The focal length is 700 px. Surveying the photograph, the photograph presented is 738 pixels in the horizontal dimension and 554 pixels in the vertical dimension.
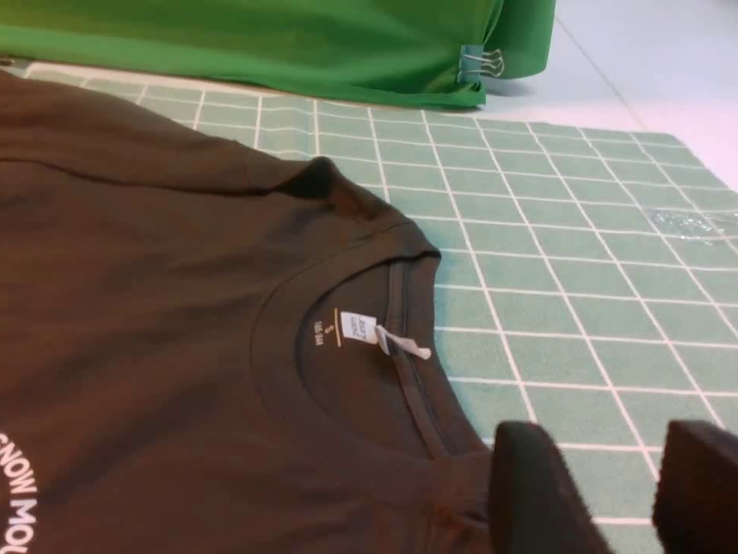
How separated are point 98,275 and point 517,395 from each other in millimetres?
230

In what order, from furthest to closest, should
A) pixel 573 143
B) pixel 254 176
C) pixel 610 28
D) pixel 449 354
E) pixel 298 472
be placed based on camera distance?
1. pixel 610 28
2. pixel 573 143
3. pixel 254 176
4. pixel 449 354
5. pixel 298 472

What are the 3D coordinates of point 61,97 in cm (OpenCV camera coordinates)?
(-22.4, -13.1, 50.8)

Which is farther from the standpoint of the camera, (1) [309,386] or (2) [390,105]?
(2) [390,105]

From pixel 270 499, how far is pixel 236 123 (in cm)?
36.6

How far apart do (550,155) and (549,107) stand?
117 millimetres

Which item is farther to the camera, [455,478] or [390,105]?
[390,105]

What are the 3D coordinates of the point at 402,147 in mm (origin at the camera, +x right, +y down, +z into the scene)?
(27, -106, 573)

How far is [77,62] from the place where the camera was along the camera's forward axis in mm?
618

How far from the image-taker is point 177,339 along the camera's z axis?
34.3cm

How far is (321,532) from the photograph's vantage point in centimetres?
26.9

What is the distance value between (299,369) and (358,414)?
3.9 cm

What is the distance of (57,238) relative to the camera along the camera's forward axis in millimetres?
397

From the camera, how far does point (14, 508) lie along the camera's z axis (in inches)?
10.17

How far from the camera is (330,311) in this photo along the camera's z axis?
0.378 m

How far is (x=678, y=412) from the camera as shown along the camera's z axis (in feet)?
1.177

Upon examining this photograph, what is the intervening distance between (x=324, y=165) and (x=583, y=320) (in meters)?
0.195

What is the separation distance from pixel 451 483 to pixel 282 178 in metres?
0.256

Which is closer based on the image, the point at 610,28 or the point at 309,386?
the point at 309,386

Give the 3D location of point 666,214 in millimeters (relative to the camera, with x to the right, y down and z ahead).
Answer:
(227, -48, 540)

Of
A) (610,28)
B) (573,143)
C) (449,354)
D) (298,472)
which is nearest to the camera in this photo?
(298,472)

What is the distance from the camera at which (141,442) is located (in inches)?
11.44

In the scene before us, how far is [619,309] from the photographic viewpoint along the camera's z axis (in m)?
0.425
